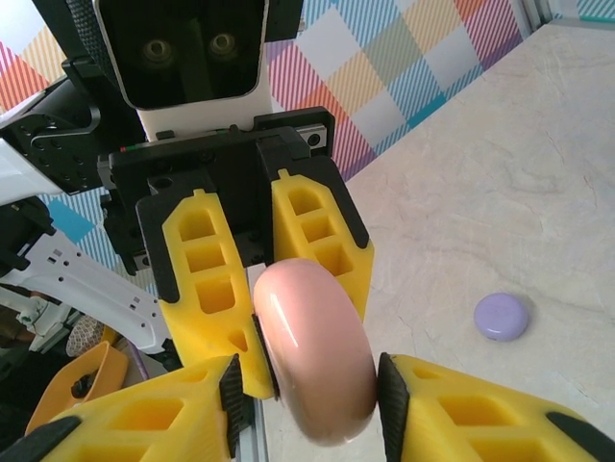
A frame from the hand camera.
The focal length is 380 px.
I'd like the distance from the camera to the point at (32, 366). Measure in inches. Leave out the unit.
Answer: 115.4
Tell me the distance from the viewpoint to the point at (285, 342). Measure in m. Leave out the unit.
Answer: 0.085
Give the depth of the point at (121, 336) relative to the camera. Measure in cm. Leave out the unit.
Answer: 95.2
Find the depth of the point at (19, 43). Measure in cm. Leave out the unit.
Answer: 57.2
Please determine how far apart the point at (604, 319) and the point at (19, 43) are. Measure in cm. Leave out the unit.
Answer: 82.5
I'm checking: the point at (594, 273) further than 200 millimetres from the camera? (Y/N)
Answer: Y
